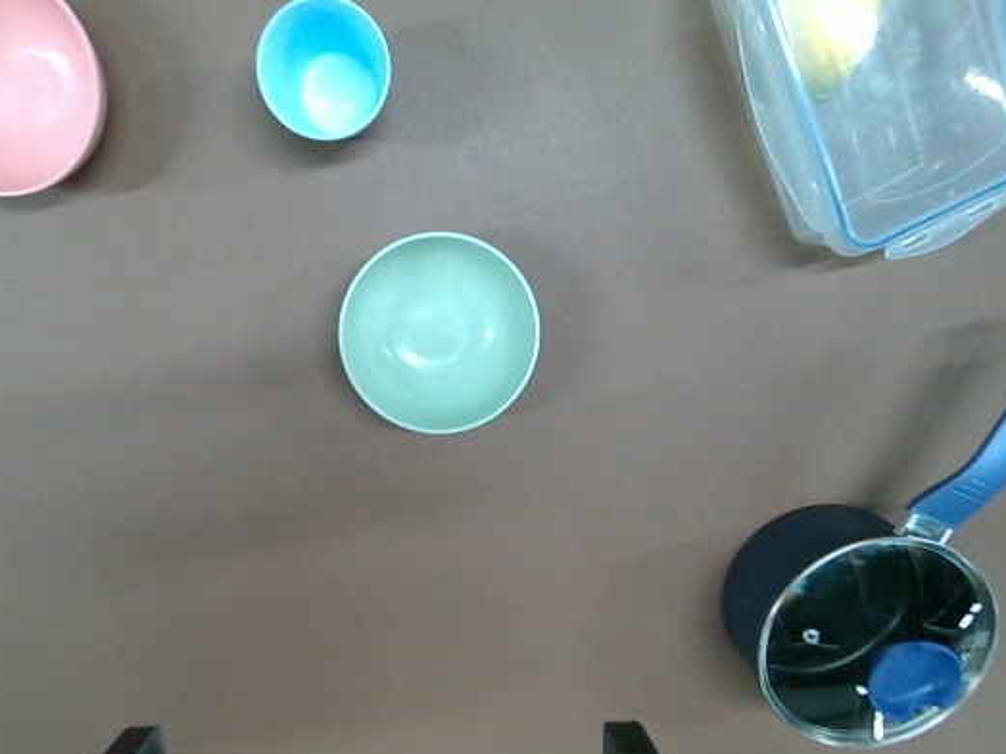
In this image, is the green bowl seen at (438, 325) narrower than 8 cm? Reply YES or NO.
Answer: NO
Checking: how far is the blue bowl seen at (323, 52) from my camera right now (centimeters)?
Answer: 48.1 cm
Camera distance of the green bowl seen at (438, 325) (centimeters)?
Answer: 54.7 cm
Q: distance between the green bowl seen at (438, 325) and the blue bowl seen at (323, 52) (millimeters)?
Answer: 194 mm
